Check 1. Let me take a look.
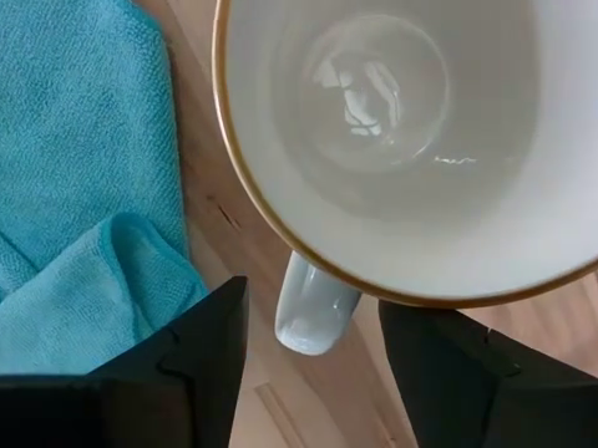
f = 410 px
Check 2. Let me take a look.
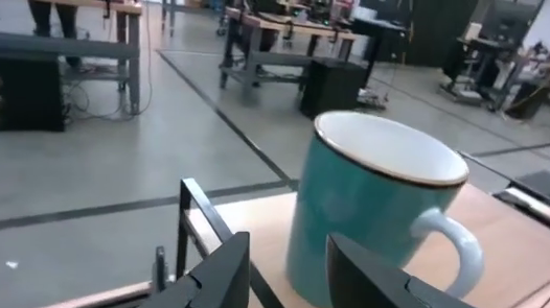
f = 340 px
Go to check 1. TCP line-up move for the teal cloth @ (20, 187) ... 138 millimetres to the left, 8 millimetres up
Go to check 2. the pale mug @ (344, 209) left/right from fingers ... 37 millimetres to the right
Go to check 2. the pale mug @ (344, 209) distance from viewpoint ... 196 millimetres
